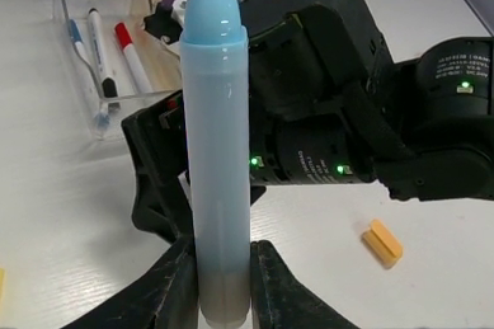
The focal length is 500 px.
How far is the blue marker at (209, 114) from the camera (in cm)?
11.3
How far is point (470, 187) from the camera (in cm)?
24.0
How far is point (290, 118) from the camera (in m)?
0.262
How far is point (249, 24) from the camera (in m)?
0.236
